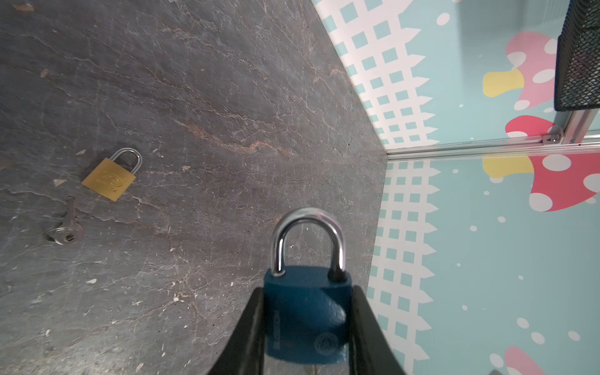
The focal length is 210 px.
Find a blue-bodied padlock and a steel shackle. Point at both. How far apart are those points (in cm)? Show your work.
Blue-bodied padlock: pixel (307, 293), depth ≈ 8.3 cm
Steel shackle: pixel (303, 215), depth ≈ 8.6 cm
Gap across the image ≈ 2.9 cm
Depth gap = 8.6 - 8.3 = 0.3 cm
Straight-line distance = sqrt(gap across the image^2 + depth gap^2) = sqrt(2.9^2 + 0.3^2) = 2.9 cm
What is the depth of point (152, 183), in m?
0.199
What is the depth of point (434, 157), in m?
0.708
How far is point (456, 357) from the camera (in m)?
0.481
